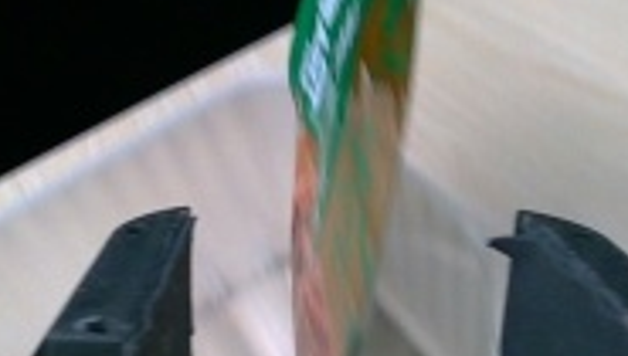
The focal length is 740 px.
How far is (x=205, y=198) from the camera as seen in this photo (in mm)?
304

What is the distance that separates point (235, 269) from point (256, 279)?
0.035 feet

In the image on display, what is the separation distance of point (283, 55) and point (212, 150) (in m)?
0.17

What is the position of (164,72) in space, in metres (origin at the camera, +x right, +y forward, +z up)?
(-0.205, 1.005, 0.143)

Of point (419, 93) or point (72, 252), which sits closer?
point (72, 252)

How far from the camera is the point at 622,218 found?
0.32m

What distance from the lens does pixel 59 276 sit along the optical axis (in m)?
0.28

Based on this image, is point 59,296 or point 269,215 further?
point 269,215

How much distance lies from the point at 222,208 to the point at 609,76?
0.21 meters

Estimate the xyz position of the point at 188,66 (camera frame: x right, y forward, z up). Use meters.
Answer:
(-0.174, 1.019, 0.154)

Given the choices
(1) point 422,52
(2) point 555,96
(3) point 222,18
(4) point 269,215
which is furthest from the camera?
(3) point 222,18

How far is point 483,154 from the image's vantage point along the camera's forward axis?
0.36m

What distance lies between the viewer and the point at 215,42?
1024 millimetres

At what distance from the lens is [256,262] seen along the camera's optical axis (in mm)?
335

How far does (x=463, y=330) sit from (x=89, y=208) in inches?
5.71

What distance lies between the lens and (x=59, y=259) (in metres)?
0.28

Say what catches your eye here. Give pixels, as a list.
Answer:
- packet [358,59]

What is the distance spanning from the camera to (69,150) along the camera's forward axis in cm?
43.1
